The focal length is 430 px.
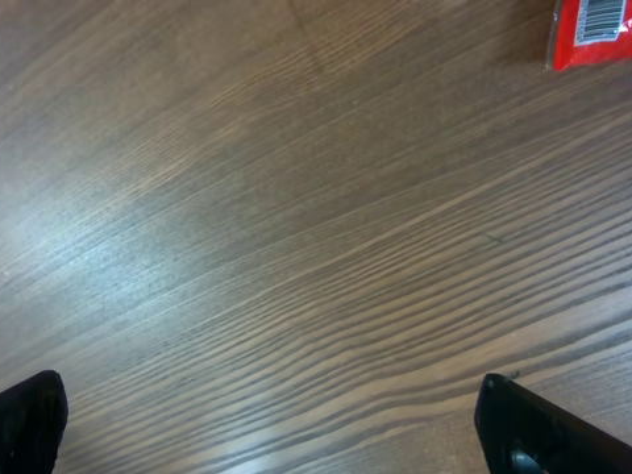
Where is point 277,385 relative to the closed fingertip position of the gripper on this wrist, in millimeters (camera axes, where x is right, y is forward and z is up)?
(-22, 258, -88)

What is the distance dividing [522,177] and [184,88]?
10.29 inches

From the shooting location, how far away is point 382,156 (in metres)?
0.32

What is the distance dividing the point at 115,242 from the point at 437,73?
29.2 centimetres

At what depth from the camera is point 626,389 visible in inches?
12.63

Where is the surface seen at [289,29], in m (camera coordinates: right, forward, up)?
(-0.021, 0.321, 0.157)

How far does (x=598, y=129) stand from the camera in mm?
304

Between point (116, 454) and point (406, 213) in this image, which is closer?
point (406, 213)

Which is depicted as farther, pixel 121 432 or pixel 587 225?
pixel 121 432

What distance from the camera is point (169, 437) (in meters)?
0.37

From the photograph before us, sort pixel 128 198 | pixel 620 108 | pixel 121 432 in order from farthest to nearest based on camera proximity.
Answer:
1. pixel 121 432
2. pixel 128 198
3. pixel 620 108

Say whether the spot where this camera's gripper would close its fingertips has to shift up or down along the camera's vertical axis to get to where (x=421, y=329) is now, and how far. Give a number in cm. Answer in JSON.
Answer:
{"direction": "down", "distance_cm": 3.6}

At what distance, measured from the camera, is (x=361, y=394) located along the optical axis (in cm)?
34.5

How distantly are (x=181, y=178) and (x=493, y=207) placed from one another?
0.24m

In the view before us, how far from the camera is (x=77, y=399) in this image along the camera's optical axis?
1.246 ft

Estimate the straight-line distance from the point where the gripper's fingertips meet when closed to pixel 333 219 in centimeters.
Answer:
24.4

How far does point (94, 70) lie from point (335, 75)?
20.4 centimetres

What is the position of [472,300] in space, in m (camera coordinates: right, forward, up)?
(0.113, 0.326, -0.047)

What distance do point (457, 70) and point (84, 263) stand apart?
0.34 metres

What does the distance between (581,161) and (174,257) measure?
0.31m

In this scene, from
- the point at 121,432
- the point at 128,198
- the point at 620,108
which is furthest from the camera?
the point at 121,432

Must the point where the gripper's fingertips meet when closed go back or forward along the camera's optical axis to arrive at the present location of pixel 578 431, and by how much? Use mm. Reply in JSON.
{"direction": "back", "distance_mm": 23}

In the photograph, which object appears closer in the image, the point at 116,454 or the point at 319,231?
the point at 319,231

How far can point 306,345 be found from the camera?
346 millimetres

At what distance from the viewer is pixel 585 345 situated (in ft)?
1.05

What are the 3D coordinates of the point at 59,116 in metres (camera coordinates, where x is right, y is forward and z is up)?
(-0.224, 0.351, 0.106)

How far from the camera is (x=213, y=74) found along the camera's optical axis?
1.085 feet
